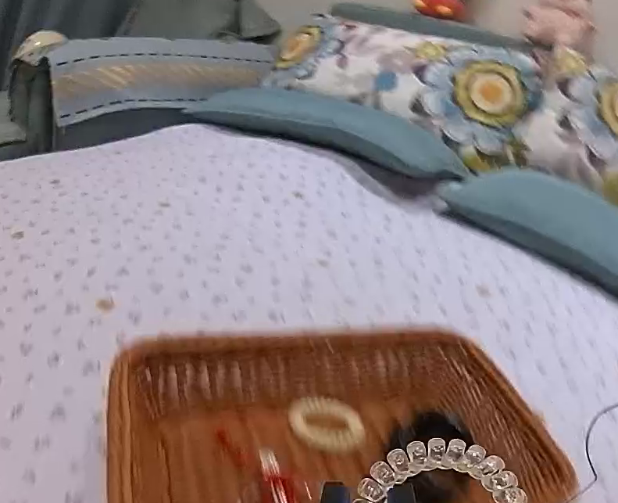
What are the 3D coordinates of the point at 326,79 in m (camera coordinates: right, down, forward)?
(0.034, -0.441, 1.177)

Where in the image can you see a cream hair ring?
(325, 423)

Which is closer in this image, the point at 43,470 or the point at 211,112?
the point at 43,470

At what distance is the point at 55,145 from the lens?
983 mm

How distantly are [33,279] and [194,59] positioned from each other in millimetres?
897

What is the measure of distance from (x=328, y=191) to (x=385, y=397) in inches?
20.42

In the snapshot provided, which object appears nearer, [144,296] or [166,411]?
[166,411]

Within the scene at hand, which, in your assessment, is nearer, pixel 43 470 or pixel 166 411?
pixel 43 470

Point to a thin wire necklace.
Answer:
(616,462)

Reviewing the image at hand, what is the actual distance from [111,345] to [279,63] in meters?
1.110

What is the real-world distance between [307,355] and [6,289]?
1.119 feet

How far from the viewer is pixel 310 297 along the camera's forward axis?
1.734ft

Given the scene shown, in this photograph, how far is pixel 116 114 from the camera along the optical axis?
103.9 cm

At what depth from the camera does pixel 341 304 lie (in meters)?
0.525

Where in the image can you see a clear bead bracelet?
(460, 462)

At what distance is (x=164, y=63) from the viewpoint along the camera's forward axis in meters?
1.125

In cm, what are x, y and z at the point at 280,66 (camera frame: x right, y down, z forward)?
(-9.3, -53.3, 130.9)

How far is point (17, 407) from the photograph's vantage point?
310 mm

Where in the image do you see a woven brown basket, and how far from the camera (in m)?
(194, 462), 0.293 m

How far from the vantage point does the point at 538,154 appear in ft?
3.071

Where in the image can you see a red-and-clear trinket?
(268, 490)

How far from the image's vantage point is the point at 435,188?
3.084 feet
